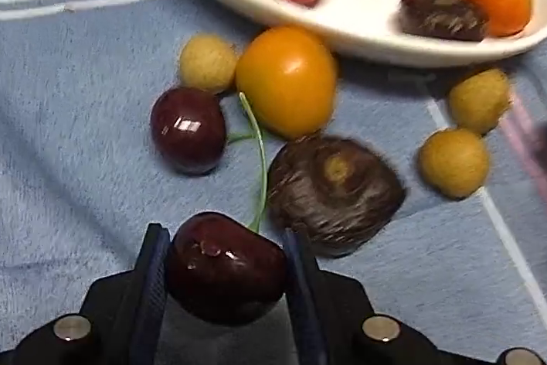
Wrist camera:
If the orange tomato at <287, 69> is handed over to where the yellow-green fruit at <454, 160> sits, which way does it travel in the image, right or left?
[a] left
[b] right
[b]
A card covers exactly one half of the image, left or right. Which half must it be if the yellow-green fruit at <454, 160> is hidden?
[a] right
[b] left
[a]
